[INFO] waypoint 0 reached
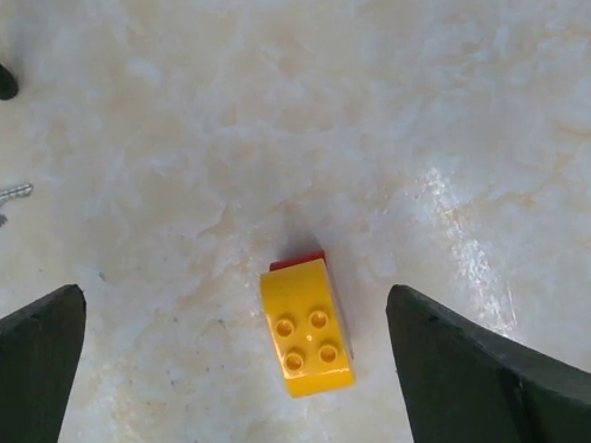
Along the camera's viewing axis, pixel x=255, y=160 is 0.311 m out.
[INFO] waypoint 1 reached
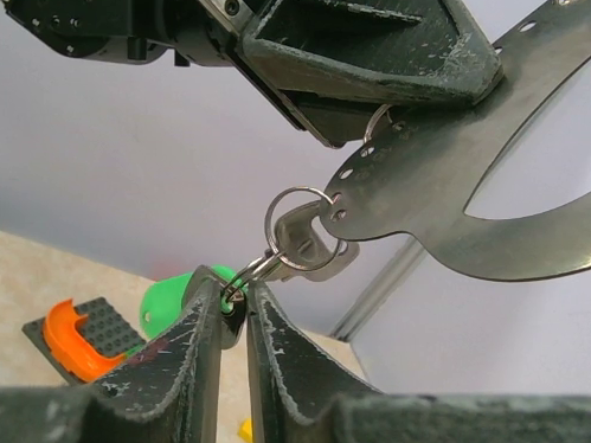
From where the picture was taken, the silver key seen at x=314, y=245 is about 0.159 m away.
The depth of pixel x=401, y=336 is 0.944 m.
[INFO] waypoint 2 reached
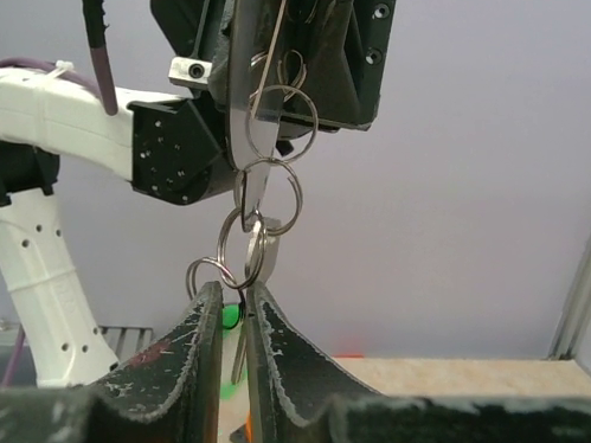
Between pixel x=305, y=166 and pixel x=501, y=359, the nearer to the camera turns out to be pixel x=305, y=166.
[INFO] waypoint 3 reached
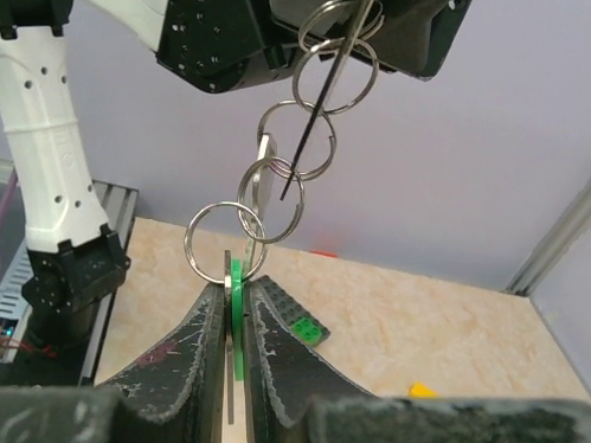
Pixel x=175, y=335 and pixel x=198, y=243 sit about 0.679 m from each other.
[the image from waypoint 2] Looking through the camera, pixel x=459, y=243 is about 0.850 m away.
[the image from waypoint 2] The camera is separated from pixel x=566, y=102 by 0.789 m.
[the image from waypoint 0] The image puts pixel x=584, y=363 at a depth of 0.301 m.
